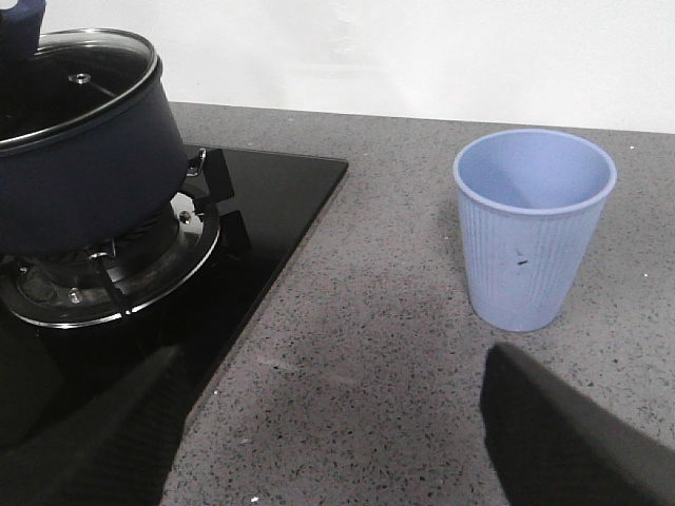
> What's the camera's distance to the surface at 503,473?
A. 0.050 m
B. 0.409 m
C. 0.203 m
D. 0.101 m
D. 0.101 m
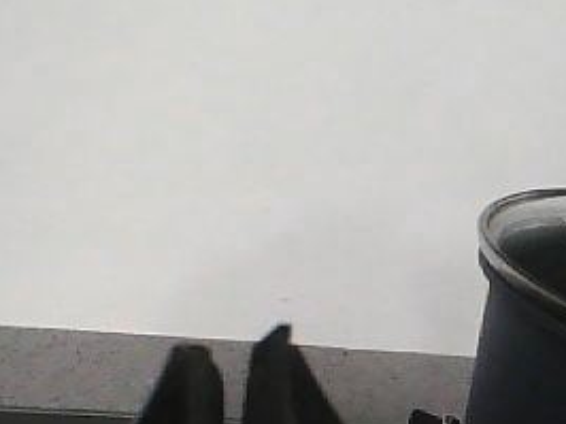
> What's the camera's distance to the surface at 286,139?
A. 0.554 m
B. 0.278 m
A. 0.554 m
